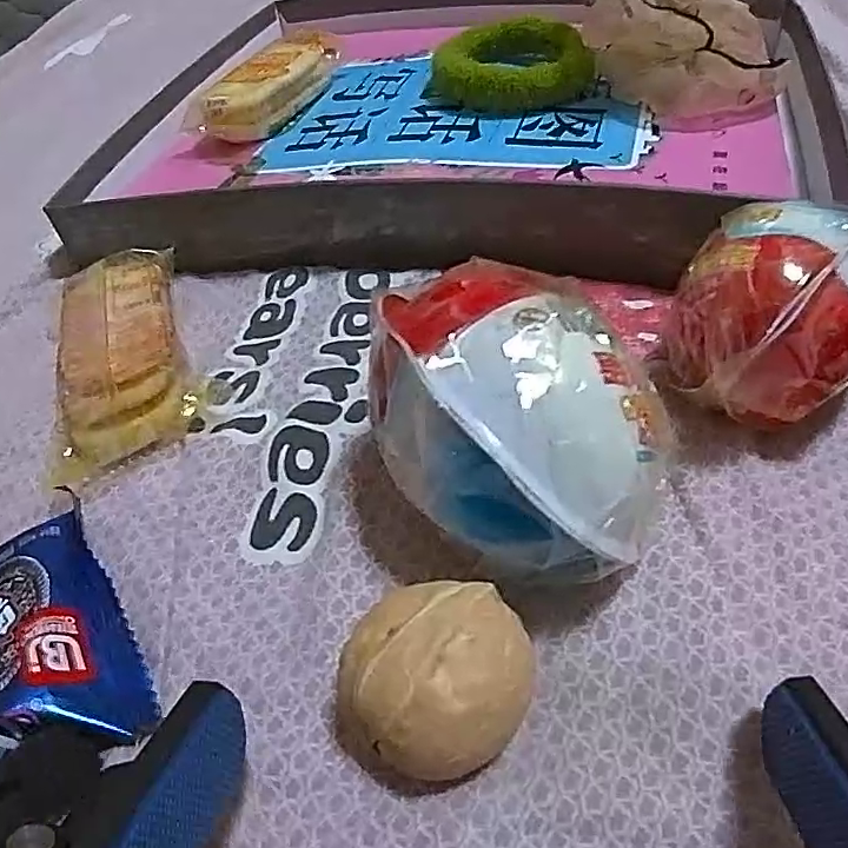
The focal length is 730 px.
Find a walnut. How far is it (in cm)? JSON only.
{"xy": [436, 682], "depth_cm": 10.8}
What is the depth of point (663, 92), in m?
0.26
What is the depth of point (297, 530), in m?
0.16
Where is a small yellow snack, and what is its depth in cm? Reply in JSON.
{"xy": [269, 85], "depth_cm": 28.0}
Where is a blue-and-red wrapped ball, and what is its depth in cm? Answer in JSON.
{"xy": [522, 438], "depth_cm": 11.6}
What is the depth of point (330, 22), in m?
0.36
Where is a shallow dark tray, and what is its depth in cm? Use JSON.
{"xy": [398, 232], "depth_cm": 21.8}
